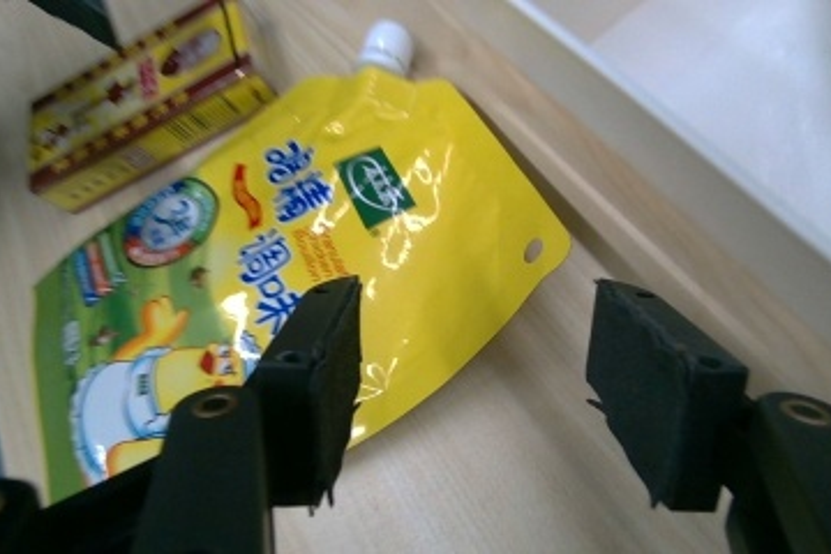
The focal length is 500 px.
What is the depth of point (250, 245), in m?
0.18
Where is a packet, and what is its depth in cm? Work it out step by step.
Location: (363, 183)
Endpoints: (50, 473), (496, 140)
Span in pixels = √((496 − 50)² + (473 − 140)²) = 557 px
Real span ≈ 19.8 cm
Depth = focal length × real span / span in pixels = 500 × 19.8 / 557 = 17.8 cm
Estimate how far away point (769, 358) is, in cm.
13.8
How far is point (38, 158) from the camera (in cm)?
23.3
